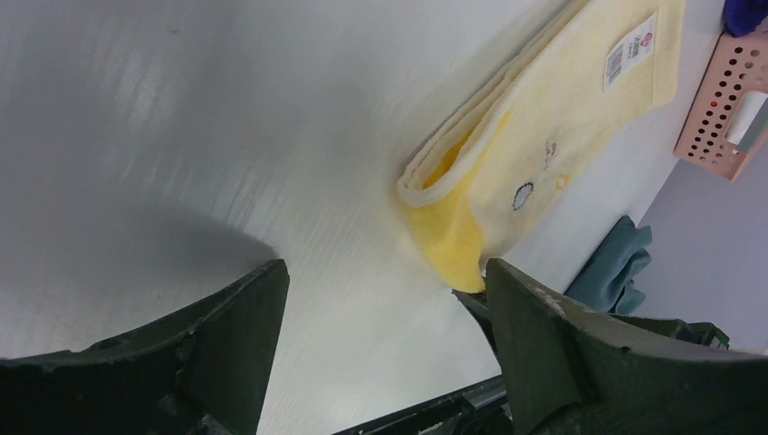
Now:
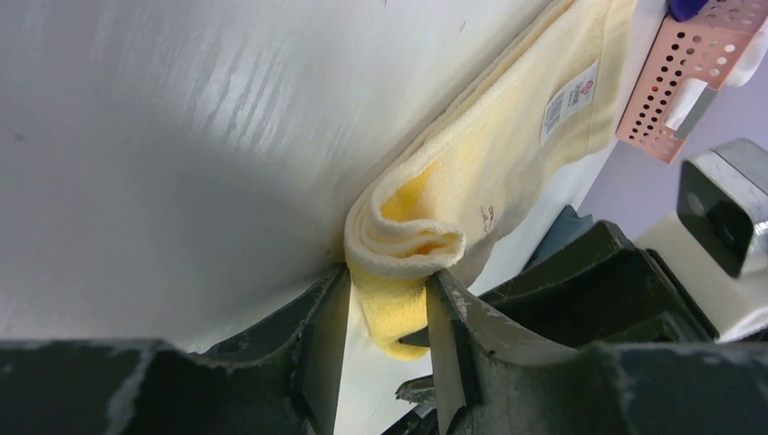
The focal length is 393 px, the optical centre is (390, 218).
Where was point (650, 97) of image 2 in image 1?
[709, 112]
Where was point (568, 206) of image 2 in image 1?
[625, 216]
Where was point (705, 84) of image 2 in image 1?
[765, 96]
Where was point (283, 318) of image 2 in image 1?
on the gripper
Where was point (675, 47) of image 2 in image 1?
[732, 62]
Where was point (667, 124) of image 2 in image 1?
[728, 139]
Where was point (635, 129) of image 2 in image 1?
[694, 145]
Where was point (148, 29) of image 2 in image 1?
out of view
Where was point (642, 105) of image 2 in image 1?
[701, 121]
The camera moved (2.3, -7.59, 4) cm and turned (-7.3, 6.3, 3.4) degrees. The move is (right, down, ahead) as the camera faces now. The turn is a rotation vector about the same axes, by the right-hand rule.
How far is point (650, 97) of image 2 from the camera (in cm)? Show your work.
Match in image 1: (709, 112)
Lens distortion: small
Corrected for the turn = (709, 112) rotated by (7.3, -6.3, -3.4) degrees = (647, 50)
Shift in y = 50 - 97 = -47 px
Pixels from centre = 50 - 218 = -168 px
Depth = (focal length * move down - pixels from centre * move ahead) / shift = (393 * (-7.59) - (-168) * 4) / (-47) = (-2982.87 - (-672)) / (-47) = -2310.87 / (-47) = 49.2 cm
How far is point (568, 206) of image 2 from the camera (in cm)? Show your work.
Match in image 1: (625, 216)
Lens distortion: small
Corrected for the turn = (625, 216) rotated by (7.3, -6.3, -3.4) degrees = (570, 155)
Shift in y = 155 - 206 = -51 px
Pixels from centre = 155 - 218 = -63 px
Depth = (focal length * move down - pixels from centre * move ahead) / shift = (393 * (-7.59) - (-63) * 4) / (-51) = (-2982.87 - (-252)) / (-51) = -2730.87 / (-51) = 53.5 cm
